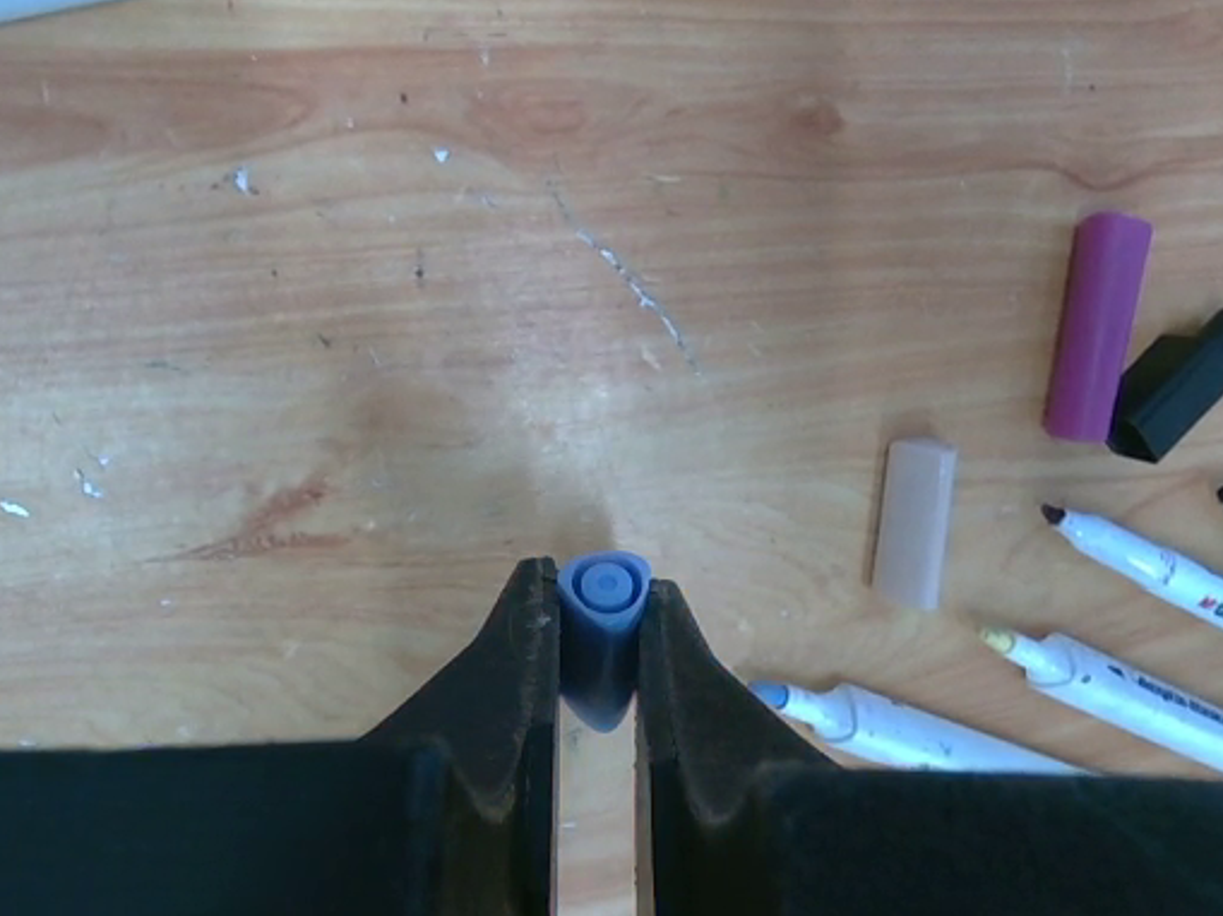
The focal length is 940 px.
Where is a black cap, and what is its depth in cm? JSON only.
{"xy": [1183, 376], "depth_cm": 17.7}
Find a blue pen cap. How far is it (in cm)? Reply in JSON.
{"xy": [601, 587], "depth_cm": 12.5}
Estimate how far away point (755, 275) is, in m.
0.161
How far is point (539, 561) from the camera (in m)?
0.152
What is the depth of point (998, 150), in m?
0.169
